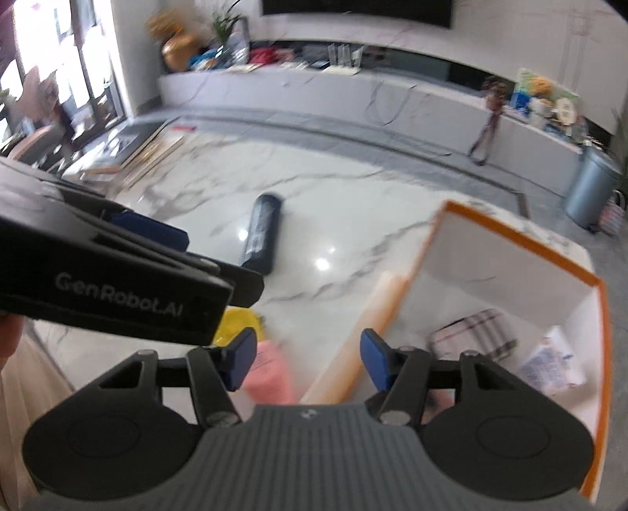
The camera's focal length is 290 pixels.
**Question:** Say the depth of the spot at (x=507, y=133).
A) 1168 millimeters
B) 2538 millimeters
**Answer:** A) 1168 millimeters

**Question:** Say the depth of the spot at (x=101, y=345).
A) 400 millimeters
B) 285 millimeters
C) 204 millimeters
D) 145 millimeters
**Answer:** B) 285 millimeters

**Question:** Say the depth of the spot at (x=493, y=371).
A) 77 millimeters
B) 44 millimeters
**Answer:** A) 77 millimeters

**Question:** Say the depth of the spot at (x=304, y=238).
A) 608 millimeters
B) 395 millimeters
C) 1439 millimeters
D) 935 millimeters
**Answer:** B) 395 millimeters

**Question:** Say the depth of the spot at (x=473, y=318).
A) 98 millimeters
B) 284 millimeters
C) 167 millimeters
**Answer:** B) 284 millimeters

**Question:** Say the depth of the spot at (x=337, y=114).
A) 1585 millimeters
B) 4145 millimeters
C) 2563 millimeters
**Answer:** A) 1585 millimeters

